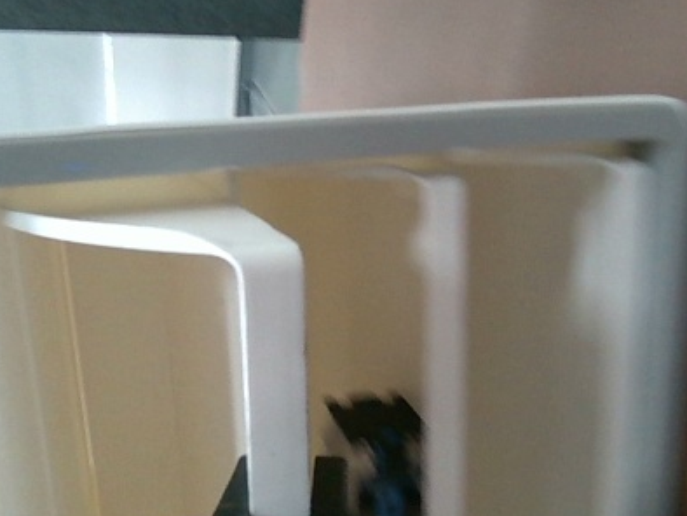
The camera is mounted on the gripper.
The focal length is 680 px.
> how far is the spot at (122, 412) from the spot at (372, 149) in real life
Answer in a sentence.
As the crow flies, the spot at (372, 149) to the spot at (122, 412) is 14.8 centimetres.
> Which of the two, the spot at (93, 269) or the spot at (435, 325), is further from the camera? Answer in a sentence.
Between the spot at (93, 269) and the spot at (435, 325), the more distant from the lens is the spot at (93, 269).
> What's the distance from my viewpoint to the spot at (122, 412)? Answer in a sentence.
In camera coordinates, the spot at (122, 412) has a depth of 25.5 centimetres.
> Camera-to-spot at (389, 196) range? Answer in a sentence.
The range from the camera to the spot at (389, 196) is 21.5 centimetres.
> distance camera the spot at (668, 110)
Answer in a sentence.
The spot at (668, 110) is at a depth of 20.8 centimetres.
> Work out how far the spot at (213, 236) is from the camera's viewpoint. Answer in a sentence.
The distance between the lens and the spot at (213, 236) is 14.1 centimetres.
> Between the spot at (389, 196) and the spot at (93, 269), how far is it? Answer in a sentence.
A string stretched from the spot at (93, 269) to the spot at (389, 196) would measure 10.8 centimetres.
